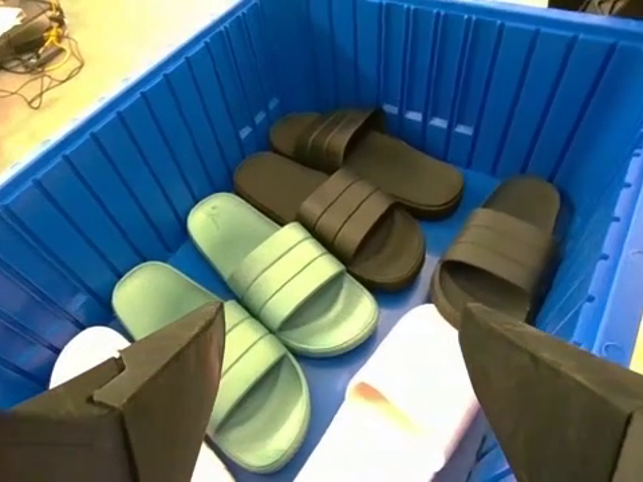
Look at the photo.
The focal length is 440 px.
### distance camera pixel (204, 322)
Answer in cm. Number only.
8.9

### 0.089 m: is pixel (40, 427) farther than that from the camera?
no

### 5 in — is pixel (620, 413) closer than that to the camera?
yes

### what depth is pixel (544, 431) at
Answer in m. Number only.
0.076

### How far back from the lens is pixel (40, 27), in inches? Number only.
103.0

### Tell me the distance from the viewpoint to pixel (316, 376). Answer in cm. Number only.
41.0

